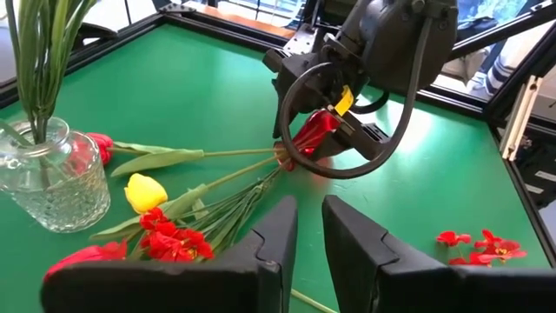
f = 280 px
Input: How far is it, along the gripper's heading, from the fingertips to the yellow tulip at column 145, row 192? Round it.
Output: 16cm ahead.
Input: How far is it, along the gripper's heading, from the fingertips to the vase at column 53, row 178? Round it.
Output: 10cm ahead.
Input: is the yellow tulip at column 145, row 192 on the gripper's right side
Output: No
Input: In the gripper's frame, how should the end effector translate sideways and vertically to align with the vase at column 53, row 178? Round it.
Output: The alignment correction needed for the vase at column 53, row 178 in the gripper's own frame is 19cm left and 3cm down.
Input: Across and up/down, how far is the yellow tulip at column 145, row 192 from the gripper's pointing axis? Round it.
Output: It's 15cm left and 7cm down in the gripper's frame.
